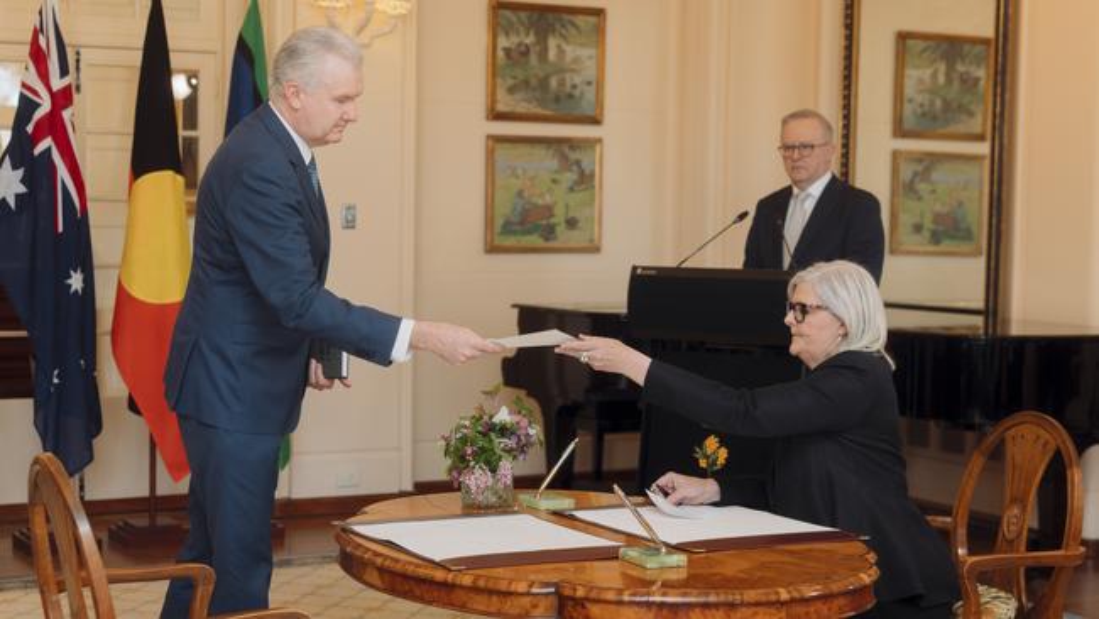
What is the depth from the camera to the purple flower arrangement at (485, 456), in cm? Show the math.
Edge pixels: (496, 386), (496, 510)
Physical size parallel to the image plane ≈ 27.5 cm
Size in the image = 510 − 386 = 124 px
Focal length ≈ 1540 px
Depth = focal length × physical size / size in the image = 1540 × 27.5 / 124 = 341.5 cm
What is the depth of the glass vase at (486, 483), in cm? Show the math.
Edge pixels: (458, 486), (513, 486)
Physical size parallel to the image plane ≈ 11.9 cm
Size in the image = 513 − 458 = 55 px
Depth = focal length × physical size / size in the image = 1540 × 11.9 / 55 = 333.2 cm
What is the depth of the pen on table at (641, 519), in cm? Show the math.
Edge pixels: (613, 484), (665, 552)
Physical size parallel to the image plane ≈ 15.4 cm
Size in the image = √((665 − 613)² + (552 − 484)²) = 86 px
Depth = focal length × physical size / size in the image = 1540 × 15.4 / 86 = 275.8 cm
